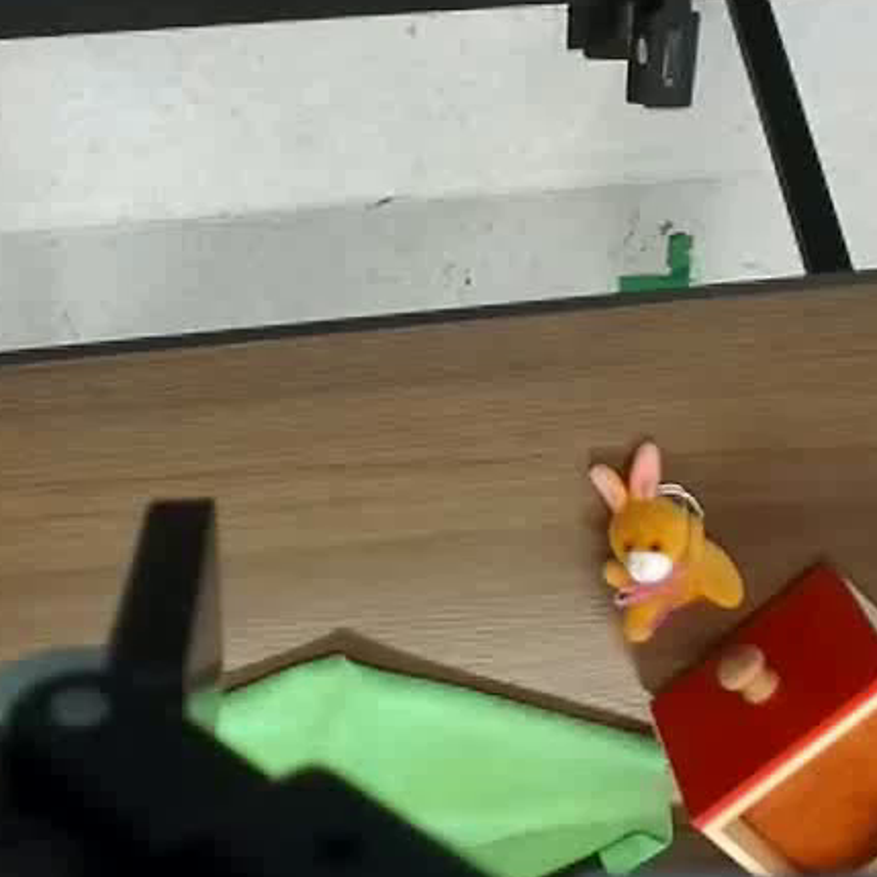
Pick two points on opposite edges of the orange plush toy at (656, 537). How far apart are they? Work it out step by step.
Physical span ≈ 6.6 cm
Edge pixels: (630, 467), (682, 604)
Span in pixels = √((682 - 630)² + (604 - 467)²) = 147 px
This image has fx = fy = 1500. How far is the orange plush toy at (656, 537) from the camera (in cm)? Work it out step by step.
Distance from the camera = focal length · physical span / span in pixels = 1500 · 6.6 / 147 = 67.3 cm
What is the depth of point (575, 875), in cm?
80.3
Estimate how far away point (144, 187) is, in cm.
135.3
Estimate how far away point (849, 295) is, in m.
0.650
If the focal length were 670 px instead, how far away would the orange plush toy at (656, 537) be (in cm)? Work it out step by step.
Distance from the camera = focal length · physical span / span in pixels = 670 · 6.6 / 147 = 30.1 cm
